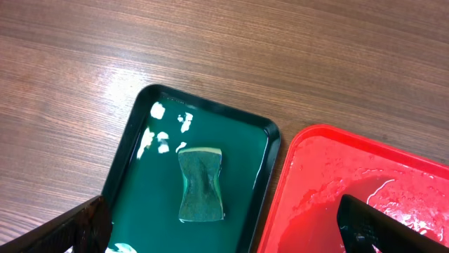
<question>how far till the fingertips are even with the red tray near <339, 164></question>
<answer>Roughly 192 millimetres ahead of the tips.</answer>
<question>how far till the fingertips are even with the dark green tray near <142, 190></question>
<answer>Roughly 165 millimetres ahead of the tips.</answer>
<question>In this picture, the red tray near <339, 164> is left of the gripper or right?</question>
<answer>Right, judging by the image.</answer>
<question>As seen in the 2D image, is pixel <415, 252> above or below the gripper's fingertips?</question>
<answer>In the 2D image, pixel <415, 252> is below the gripper's fingertips.</answer>
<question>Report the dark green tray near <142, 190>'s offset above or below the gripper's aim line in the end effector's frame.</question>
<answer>The gripper should go 137 millimetres down.</answer>
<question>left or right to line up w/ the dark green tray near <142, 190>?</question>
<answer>I'm going with left.</answer>
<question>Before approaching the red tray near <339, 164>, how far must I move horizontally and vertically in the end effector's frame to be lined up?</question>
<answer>The gripper should go 160 millimetres right and 114 millimetres down.</answer>
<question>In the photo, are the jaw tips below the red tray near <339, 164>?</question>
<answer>Yes.</answer>
